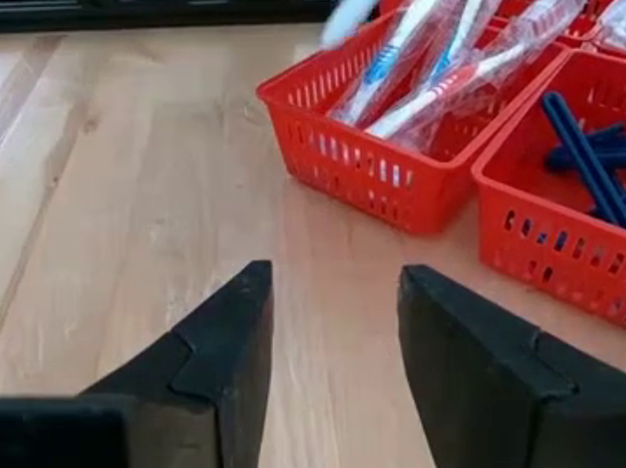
Input: In gripper terms, how much left/right and up/down until the tool tip points at the red tray @ (625, 280)?
Output: right by 124 millimeters and down by 56 millimeters
Input: How far away does the red tray @ (625, 280) sit from the point where this was shot?
Output: ~218 millimeters
